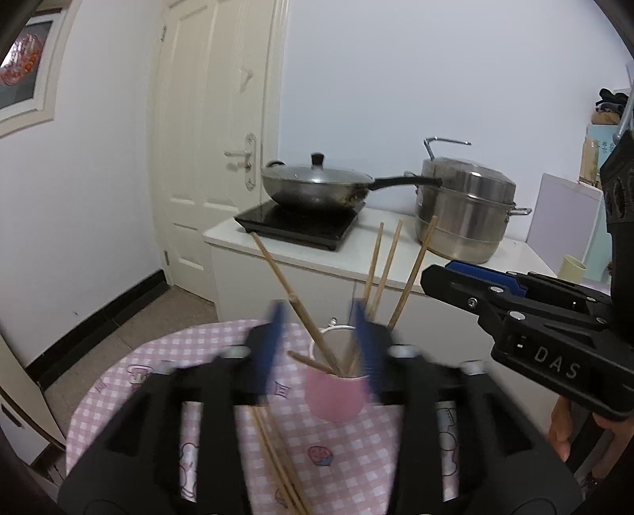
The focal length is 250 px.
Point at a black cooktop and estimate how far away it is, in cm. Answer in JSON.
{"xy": [316, 227], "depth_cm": 57.1}
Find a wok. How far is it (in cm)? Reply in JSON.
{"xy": [316, 186], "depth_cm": 55.5}
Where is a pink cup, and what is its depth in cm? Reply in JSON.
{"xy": [335, 399], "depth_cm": 22.4}
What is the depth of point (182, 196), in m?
1.225
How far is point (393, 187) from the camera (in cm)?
86.1
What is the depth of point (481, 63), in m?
0.551
